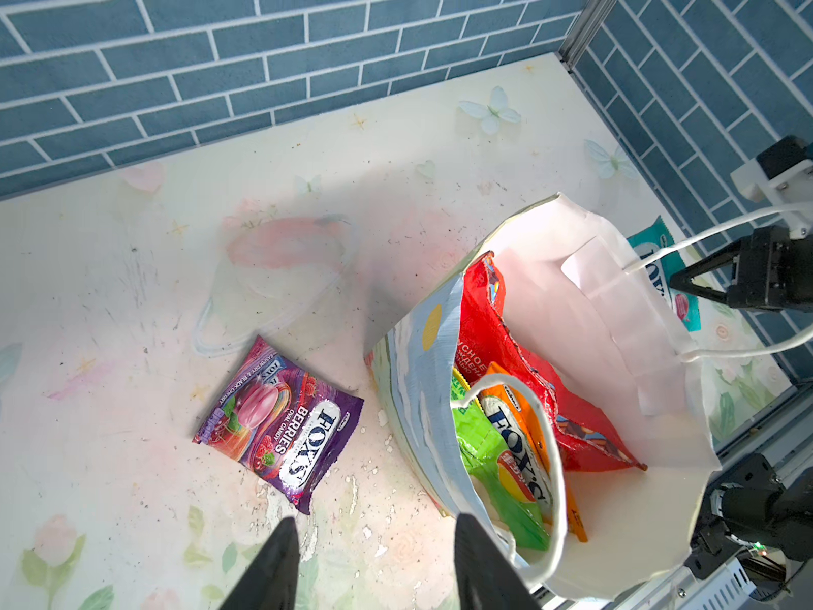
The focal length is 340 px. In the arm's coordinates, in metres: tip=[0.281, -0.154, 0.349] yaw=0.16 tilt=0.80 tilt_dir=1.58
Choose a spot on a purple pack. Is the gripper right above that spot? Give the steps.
Purple pack: at (281, 422)
Spot straight below the gripper: (325, 475)
Offset right in the picture ~ -0.053 m
Offset up in the picture ~ 0.054 m
Picture right, in the arm's axes = (cos(yaw), sin(yaw)) = (cos(0.16), sin(0.16)) = (0.987, 0.159)
Picture up, in the arm's axes = (-sin(yaw), cos(yaw)) = (-0.159, 0.987)
Move = offset right * picture right + offset up * picture up = -0.053 * (0.987, 0.159) + 0.054 * (-0.159, 0.987) = (-0.061, 0.045) m
New position = tip + move = (0.281, -0.154) + (-0.061, 0.045) = (0.220, -0.109) m
Length of the move = sqrt((-0.061)**2 + 0.045**2) = 0.076 m
Lined up (within 0.02 m)? 0.076 >= 0.02, so no
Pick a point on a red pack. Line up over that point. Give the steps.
Red pack: at (593, 448)
Spot straight below the gripper: (325, 475)
Offset right in the picture ~ 0.194 m
Offset up in the picture ~ 0.023 m
Picture right, in the arm's axes = (cos(yaw), sin(yaw)) = (cos(0.16), sin(0.16)) = (0.987, 0.159)
Picture up, in the arm's axes = (-sin(yaw), cos(yaw)) = (-0.159, 0.987)
Move = offset right * picture right + offset up * picture up = 0.194 * (0.987, 0.159) + 0.023 * (-0.159, 0.987) = (0.188, 0.054) m
New position = tip + move = (0.281, -0.154) + (0.188, 0.054) = (0.469, -0.100) m
Length of the move = sqrt(0.188**2 + 0.054**2) = 0.196 m
Lined up before the move (within 0.02 m)? 0.196 >= 0.02, so no
